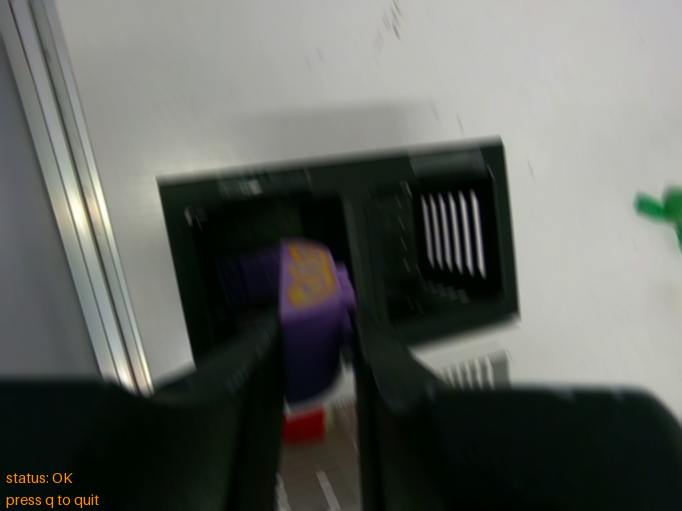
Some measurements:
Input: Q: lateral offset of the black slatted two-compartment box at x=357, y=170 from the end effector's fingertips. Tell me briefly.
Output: For the black slatted two-compartment box at x=357, y=170: 0.014 meters to the right.
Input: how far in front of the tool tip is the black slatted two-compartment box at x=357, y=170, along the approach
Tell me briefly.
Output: Still 0.090 meters.
